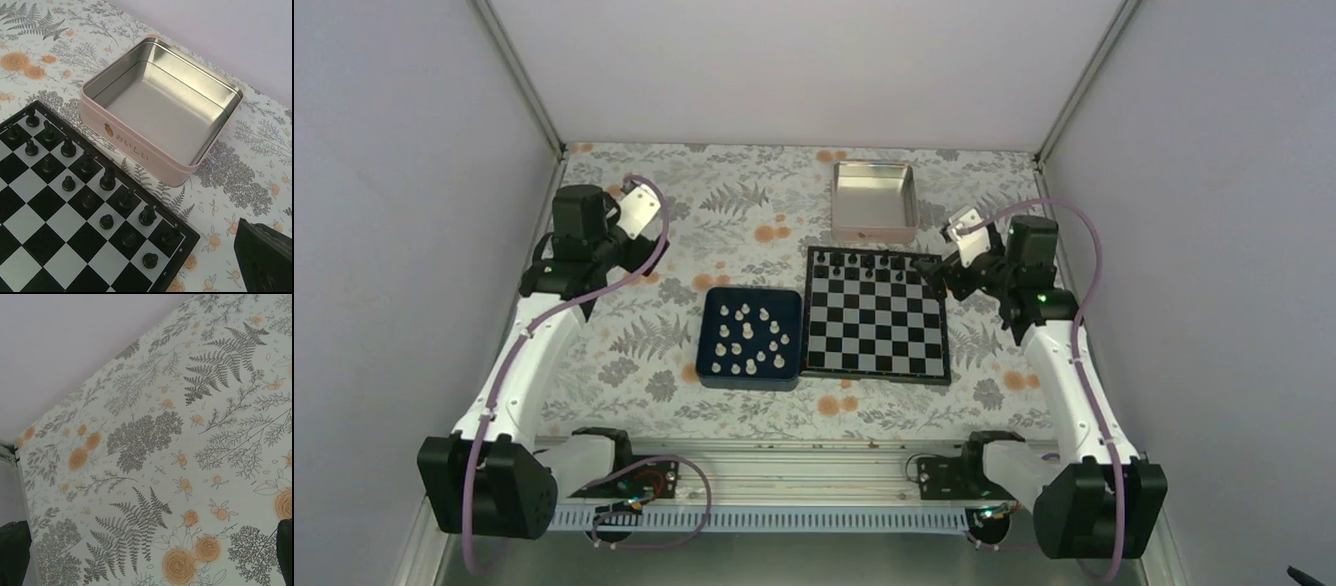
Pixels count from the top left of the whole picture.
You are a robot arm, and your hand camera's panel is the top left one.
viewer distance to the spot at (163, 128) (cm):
40.9
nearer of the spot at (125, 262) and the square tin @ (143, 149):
spot at (125, 262)
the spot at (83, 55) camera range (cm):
44.9
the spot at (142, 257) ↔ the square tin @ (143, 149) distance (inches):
5.0
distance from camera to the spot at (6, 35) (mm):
431
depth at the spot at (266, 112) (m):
0.476
